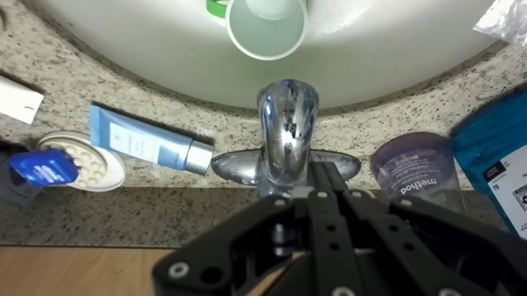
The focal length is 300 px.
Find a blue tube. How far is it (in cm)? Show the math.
Position in the image: (144, 138)
Edge pixels: (89, 123), (209, 164)
Apparent size = √((209 - 89)² + (164 - 123)²) = 127 px
Physical size ≈ 11.9 cm
Depth = focal length × physical size / apparent size = 300 × 11.9 / 127 = 28.1 cm
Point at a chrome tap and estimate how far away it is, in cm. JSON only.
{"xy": [287, 123], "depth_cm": 20.0}
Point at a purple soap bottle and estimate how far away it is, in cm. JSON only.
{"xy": [418, 169], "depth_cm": 27.3}
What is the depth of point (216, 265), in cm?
8.8
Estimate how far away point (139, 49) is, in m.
0.29
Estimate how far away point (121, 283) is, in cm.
28.4
